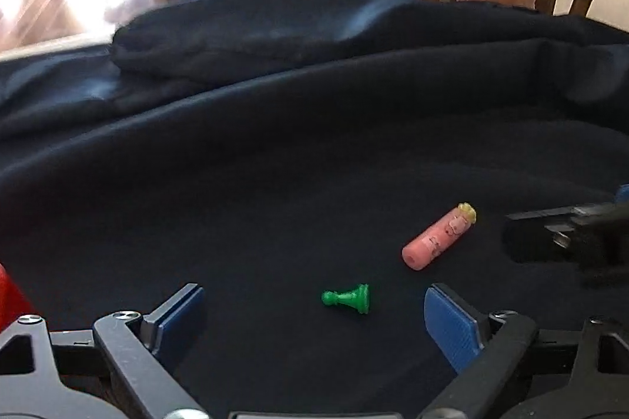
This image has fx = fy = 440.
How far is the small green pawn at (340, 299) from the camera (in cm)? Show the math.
True size ~ 2.5 cm
Edge pixels: (322, 299), (368, 299)
Size in pixels = 368 - 322 = 46 px
Distance from the camera = focal length * true size / size in pixels = 440 * 2.5 / 46 = 23.9 cm
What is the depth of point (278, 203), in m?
0.278
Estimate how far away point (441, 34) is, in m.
0.363
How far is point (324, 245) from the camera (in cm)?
26.1
